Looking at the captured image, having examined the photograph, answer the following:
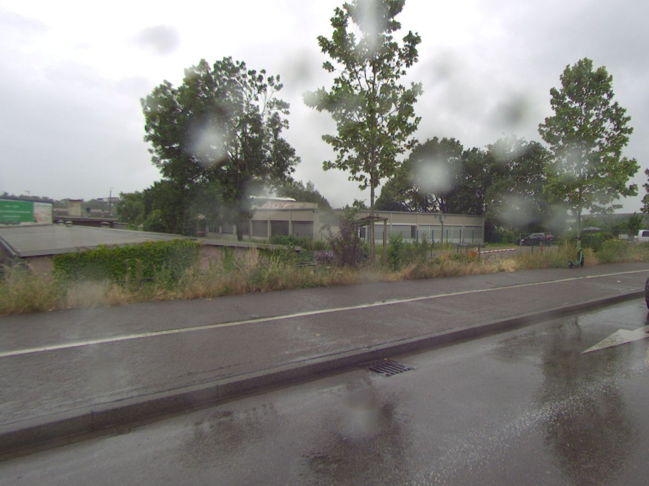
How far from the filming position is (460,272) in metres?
12.9

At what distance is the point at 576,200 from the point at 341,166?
1255cm

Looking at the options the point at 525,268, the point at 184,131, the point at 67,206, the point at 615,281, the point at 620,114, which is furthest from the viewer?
the point at 67,206

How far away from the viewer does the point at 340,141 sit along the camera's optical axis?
13.0 m

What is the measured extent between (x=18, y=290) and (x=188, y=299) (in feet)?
7.81

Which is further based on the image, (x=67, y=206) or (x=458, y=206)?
(x=458, y=206)

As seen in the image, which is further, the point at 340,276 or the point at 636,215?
the point at 636,215

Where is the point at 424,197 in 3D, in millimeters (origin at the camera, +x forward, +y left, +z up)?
(74508, -16810, 7346)

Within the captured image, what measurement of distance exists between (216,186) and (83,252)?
14825 millimetres

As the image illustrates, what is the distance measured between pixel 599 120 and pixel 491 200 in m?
43.4

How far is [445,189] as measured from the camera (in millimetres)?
70457

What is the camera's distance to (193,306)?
7.47 meters

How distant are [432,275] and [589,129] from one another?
13845mm

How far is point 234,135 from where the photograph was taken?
112ft

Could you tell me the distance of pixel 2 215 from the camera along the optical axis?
47.7m

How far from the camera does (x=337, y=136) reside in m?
13.3

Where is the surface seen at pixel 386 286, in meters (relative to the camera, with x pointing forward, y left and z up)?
(10.06, -1.40, -0.93)

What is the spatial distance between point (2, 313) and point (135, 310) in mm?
1686

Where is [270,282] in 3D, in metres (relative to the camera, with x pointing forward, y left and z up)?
(9.73, 1.11, -0.80)

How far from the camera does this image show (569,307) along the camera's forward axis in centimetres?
841

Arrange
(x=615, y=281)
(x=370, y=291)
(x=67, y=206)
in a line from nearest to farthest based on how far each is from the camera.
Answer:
(x=370, y=291), (x=615, y=281), (x=67, y=206)

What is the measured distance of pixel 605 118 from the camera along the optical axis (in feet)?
64.0

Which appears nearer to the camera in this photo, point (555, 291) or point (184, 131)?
point (555, 291)
